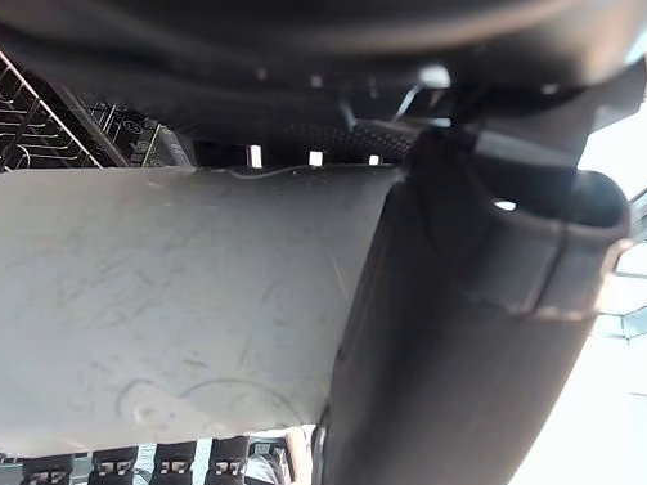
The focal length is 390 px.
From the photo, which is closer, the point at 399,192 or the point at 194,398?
the point at 399,192

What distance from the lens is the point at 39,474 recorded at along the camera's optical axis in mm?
140

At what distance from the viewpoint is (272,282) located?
0.278ft

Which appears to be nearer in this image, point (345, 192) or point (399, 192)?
point (399, 192)

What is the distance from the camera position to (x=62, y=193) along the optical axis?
0.097 metres

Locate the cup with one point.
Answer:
(153, 304)

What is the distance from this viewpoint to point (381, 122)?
0.226ft

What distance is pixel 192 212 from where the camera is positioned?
9.1cm

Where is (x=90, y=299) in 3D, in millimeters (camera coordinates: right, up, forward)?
(-50, -12, 88)

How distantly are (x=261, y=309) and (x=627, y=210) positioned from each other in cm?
6.7

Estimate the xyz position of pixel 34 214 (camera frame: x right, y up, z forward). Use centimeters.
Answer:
(-6.6, 0.6, 9.4)

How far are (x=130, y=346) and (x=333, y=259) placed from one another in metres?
0.047

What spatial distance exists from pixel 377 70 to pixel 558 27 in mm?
22

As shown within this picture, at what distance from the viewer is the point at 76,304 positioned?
8.8cm

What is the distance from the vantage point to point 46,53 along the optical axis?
0.054 metres

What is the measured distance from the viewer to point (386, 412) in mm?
62

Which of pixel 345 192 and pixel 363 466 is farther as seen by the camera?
pixel 345 192

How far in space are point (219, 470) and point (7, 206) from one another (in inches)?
4.95
